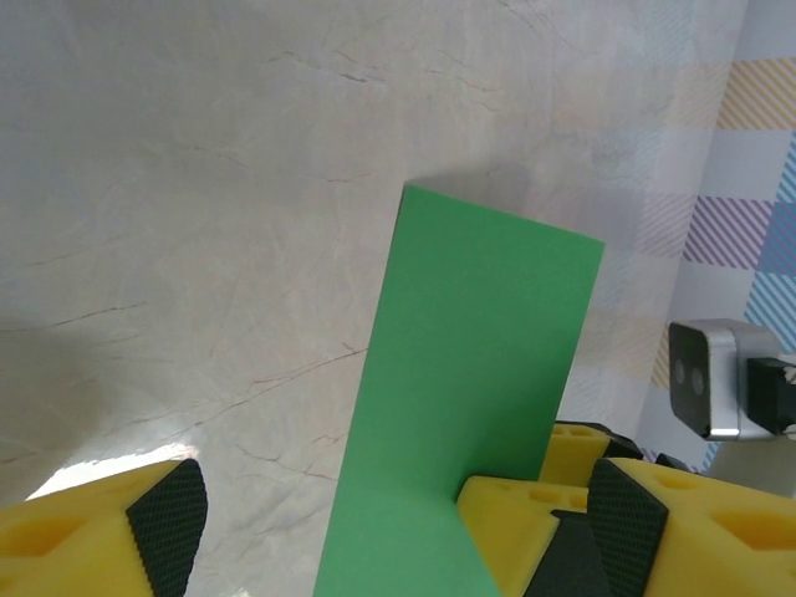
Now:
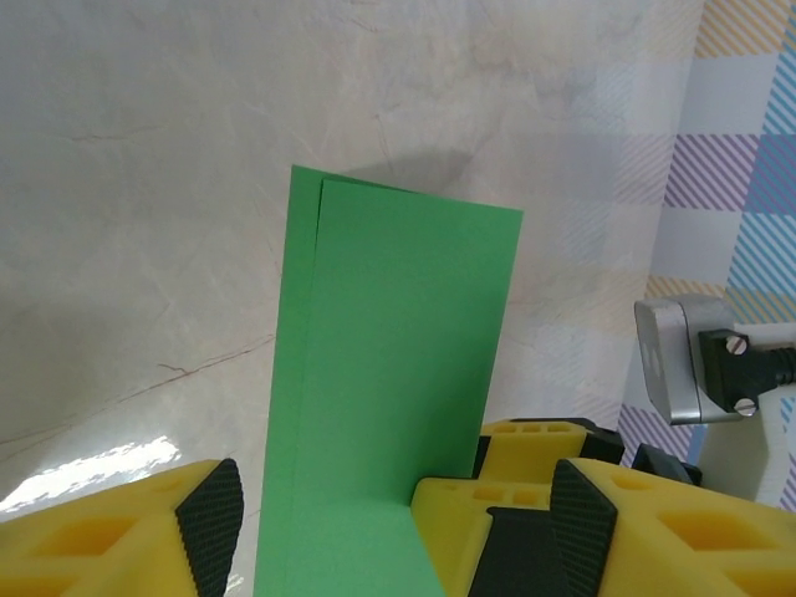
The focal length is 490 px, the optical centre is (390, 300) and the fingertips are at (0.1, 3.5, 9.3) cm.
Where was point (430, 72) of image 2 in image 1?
[523, 140]
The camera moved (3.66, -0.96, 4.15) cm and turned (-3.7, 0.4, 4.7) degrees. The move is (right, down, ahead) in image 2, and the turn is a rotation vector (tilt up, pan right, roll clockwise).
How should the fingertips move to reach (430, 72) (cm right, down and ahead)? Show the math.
Same point in image 1: (523, 140)
Lens distortion: small
Without the rotation = (523, 140) rotated by (3.7, -0.4, -4.7) degrees = (507, 94)
Parallax in x = 507 − 430 = 77 px
Pixels from centre = 507 − 390 = 117 px
Depth = (focal length × move right − pixels from centre × move ahead) ÷ parallax = (490 × 3.66 − 117 × 4.15) ÷ 77 = (1793.4 − 485.55) ÷ 77 = 1307.85 ÷ 77 = 17.0 cm
Right of the camera = (x − centre x) × depth ÷ focal length = (430 − 390) × 17.0 ÷ 490 = 1.4 cm
Down from the camera = (y − centre y) × depth ÷ focal length = (72 − 300) × 17.0 ÷ 490 = -7.9 cm
Offset = (right, down, depth) − fingertips = (1.4, -7.9, 17.0) − (0.1, 3.5, 9.3) = (1.3, -11.4, 7.7) cm
Would closing now pinch that exact spot? no
